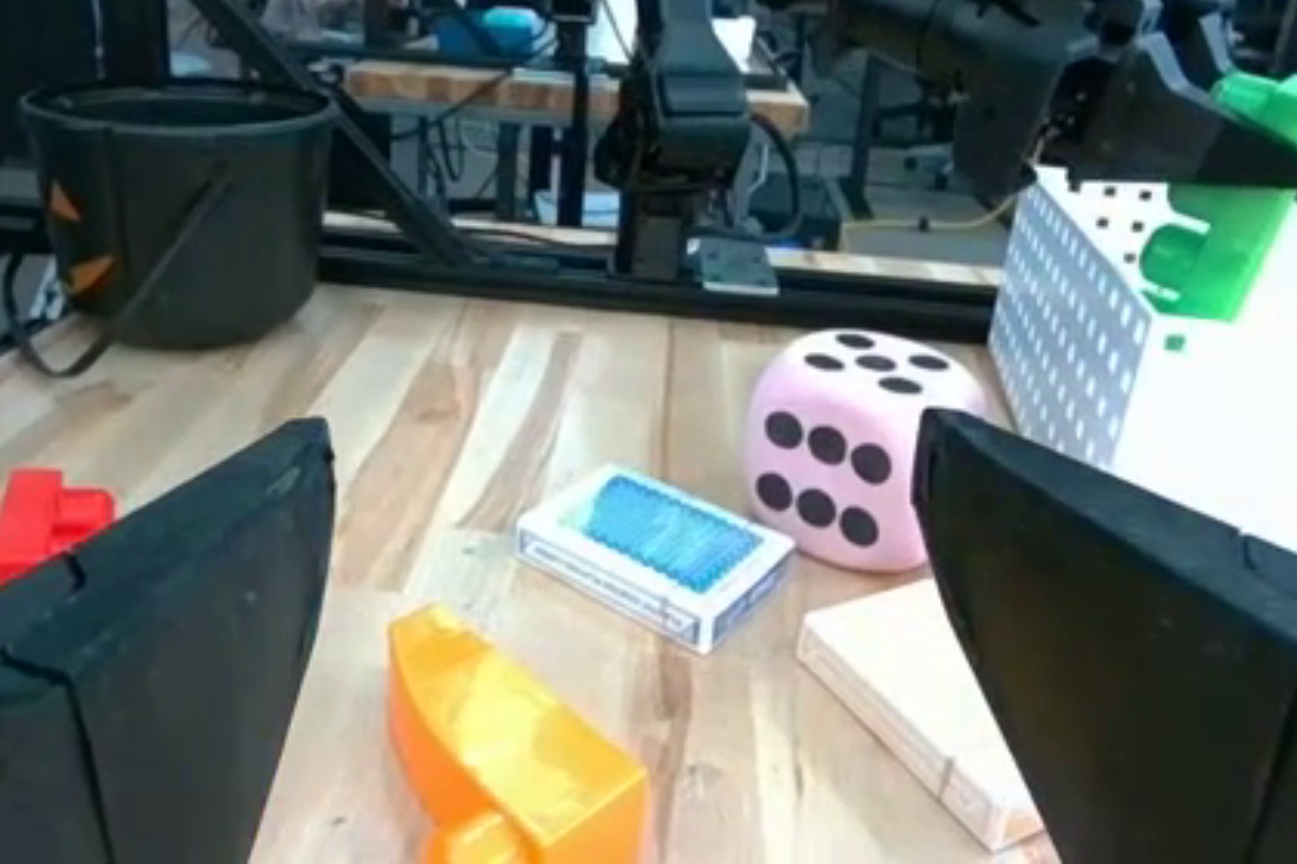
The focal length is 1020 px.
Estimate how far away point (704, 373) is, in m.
0.60
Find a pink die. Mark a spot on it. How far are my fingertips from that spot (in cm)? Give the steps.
Where the fingertips would meet: at (648, 473), depth ≈ 10.9 cm
Pink die: at (849, 385), depth ≈ 40.2 cm
Forward = object depth − fingertip depth = 40.2 − 10.9 = 29.3 cm
Right of the fingertips ≈ 10.9 cm
Down from the fingertips ≈ 1.5 cm
Distance = √(forward² + right² + down²) = √(29.3² + 10.9² + 1.5²) = 31.3 cm
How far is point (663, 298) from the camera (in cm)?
68.4
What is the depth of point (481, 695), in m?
0.29
